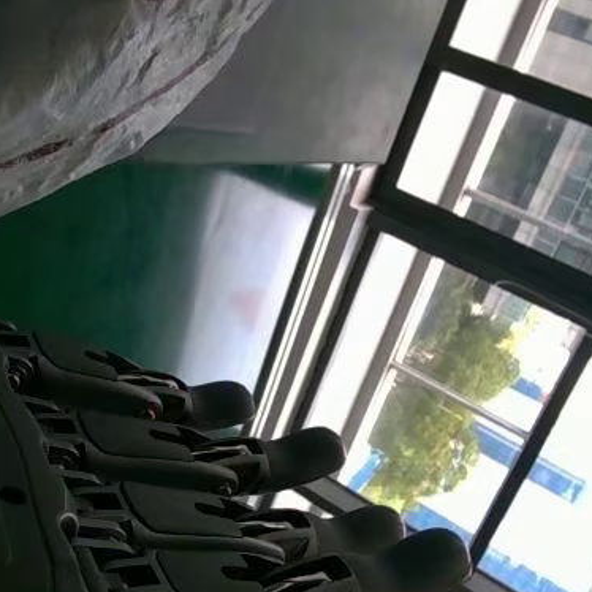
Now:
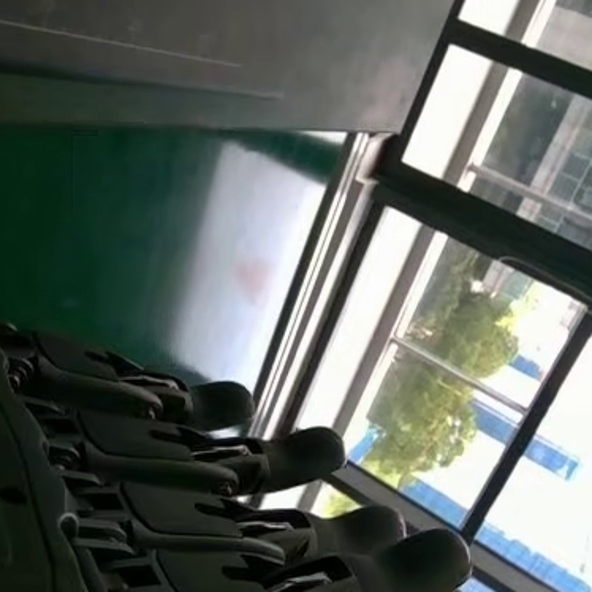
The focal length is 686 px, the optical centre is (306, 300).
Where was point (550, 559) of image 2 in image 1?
[556, 585]
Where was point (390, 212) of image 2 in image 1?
[385, 238]
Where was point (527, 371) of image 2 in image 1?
[529, 393]
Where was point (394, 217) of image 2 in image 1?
[390, 242]
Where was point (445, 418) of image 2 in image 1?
[448, 442]
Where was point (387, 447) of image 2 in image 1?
[389, 472]
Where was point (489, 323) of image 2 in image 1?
[490, 346]
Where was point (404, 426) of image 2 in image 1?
[406, 451]
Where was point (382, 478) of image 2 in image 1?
[384, 504]
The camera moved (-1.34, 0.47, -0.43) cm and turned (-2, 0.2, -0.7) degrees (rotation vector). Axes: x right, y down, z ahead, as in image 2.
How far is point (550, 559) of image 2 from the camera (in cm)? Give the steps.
Same point in image 1: (556, 585)
Lens distortion: small
With the camera's turn undone = (556, 585) rotated by (2, -0.2, 0.7) degrees = (547, 560)
Shift in x = 547 - 550 = -3 px, too small to triangulate
Depth ≈ 250.9 cm
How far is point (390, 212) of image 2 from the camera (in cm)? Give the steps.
Same point in image 1: (385, 238)
Lens distortion: small
With the camera's turn undone = (385, 238) rotated by (2, -0.2, 0.7) degrees = (384, 215)
Shift in x = 384 - 390 = -6 px, too small to triangulate
Depth ≈ 249.8 cm
